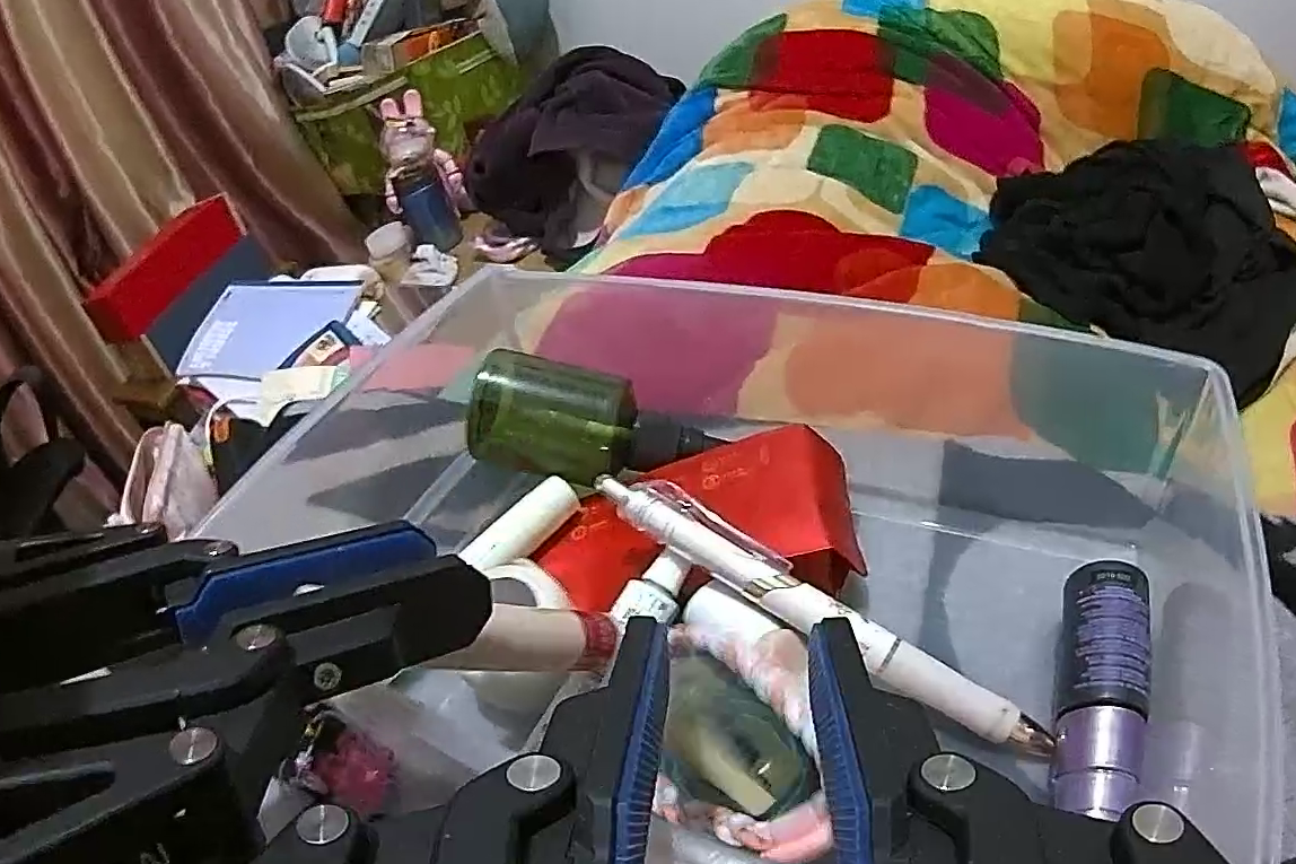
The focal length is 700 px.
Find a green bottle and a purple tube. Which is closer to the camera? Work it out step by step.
Green bottle: pixel (540, 416), depth ≈ 23.3 cm
Purple tube: pixel (1104, 649), depth ≈ 15.6 cm
Depths: 15.6 < 23.3
Answer: purple tube
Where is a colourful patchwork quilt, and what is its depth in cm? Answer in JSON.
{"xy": [841, 150], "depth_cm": 61.1}
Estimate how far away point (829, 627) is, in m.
0.115
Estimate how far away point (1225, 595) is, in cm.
12.2
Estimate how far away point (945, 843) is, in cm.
7.0
